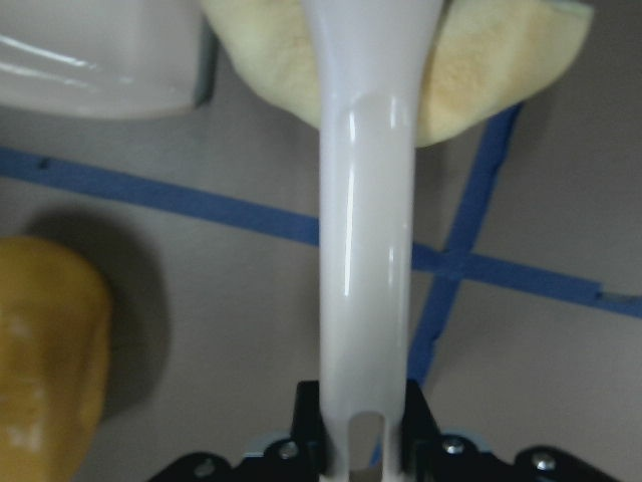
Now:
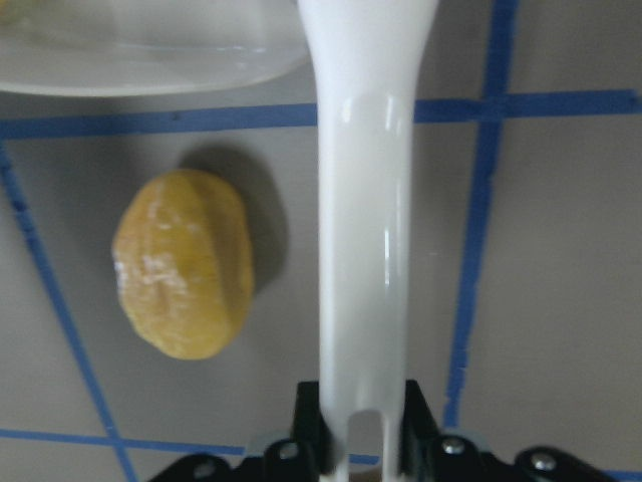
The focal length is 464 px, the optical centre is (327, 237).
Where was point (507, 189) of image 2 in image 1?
[444, 358]
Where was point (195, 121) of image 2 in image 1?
[71, 176]
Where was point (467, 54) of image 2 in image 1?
[440, 197]
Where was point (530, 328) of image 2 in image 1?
out of view
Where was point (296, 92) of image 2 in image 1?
[222, 181]
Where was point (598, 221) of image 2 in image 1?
[532, 414]
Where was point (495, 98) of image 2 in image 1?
[457, 254]
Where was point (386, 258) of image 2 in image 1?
moved
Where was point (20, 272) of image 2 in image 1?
out of view
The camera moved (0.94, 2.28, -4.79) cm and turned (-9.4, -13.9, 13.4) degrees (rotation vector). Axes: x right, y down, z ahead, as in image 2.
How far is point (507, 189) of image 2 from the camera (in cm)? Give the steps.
Same point in image 1: (444, 358)
Lens distortion: small
With the camera's turn undone = (444, 358) rotated by (9.4, 13.9, -13.4) degrees = (587, 242)
Shift in x = 587 - 507 = 80 px
Pixels from centre = 587 - 327 = 260 px
Depth = (focal length * move right - pixels from centre * move ahead) / shift = (464 * 0.94 - 260 * (-4.79)) / 80 = (436.16 - (-1245.4)) / 80 = 1681.56 / 80 = 21.0 cm
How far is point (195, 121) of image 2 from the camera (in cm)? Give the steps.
Same point in image 1: (71, 176)
Lens distortion: small
With the camera's turn undone = (71, 176) rotated by (9.4, 13.9, -13.4) degrees = (183, 152)
Shift in y = 152 - 121 = 31 px
Pixels from centre = 152 - 237 = -85 px
Depth = (focal length * move down - pixels from centre * move ahead) / shift = (464 * 2.28 - (-85) * (-4.79)) / 31 = (1057.92 - 407.15) / 31 = 650.77 / 31 = 21.0 cm
